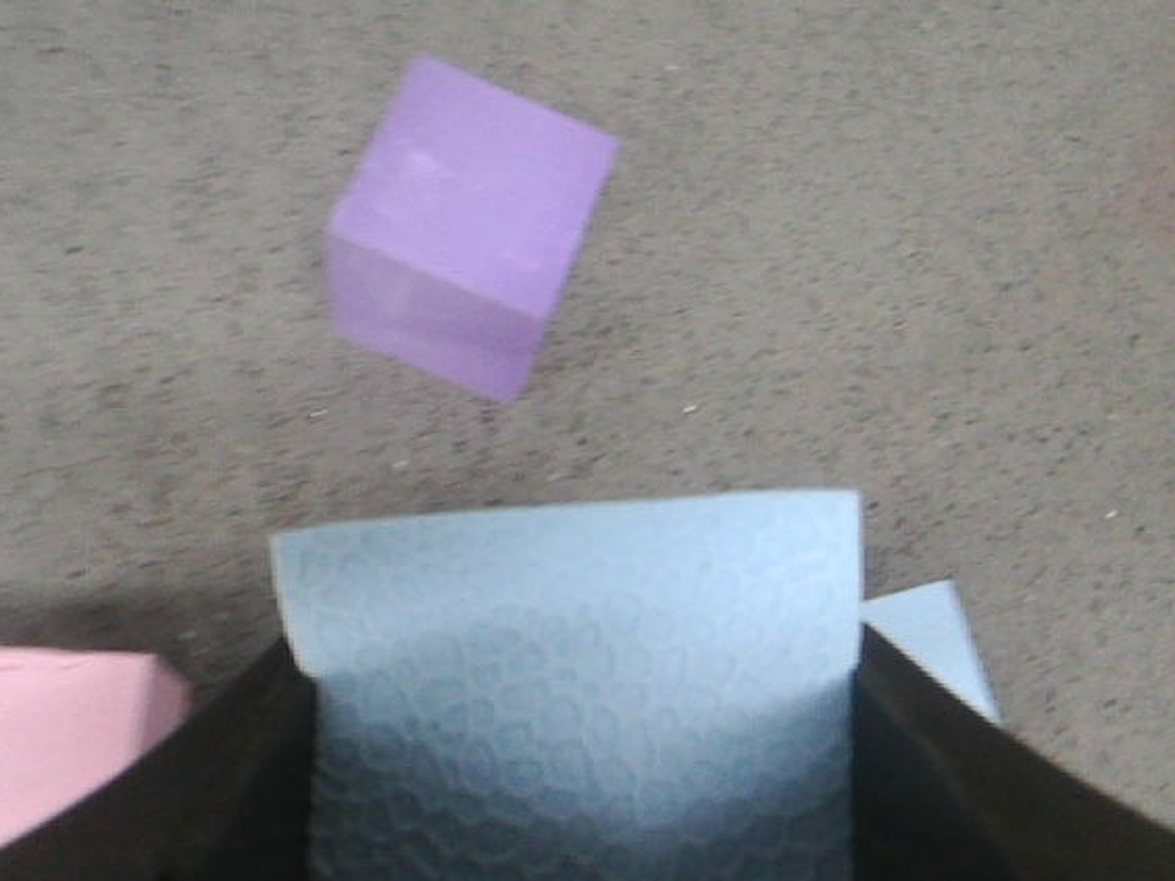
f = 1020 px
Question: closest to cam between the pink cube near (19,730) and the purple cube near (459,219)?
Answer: The pink cube.

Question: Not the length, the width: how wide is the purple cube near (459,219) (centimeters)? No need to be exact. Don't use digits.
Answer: Six centimetres.

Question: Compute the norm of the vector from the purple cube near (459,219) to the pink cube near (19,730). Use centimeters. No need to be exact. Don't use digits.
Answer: Fifteen centimetres.

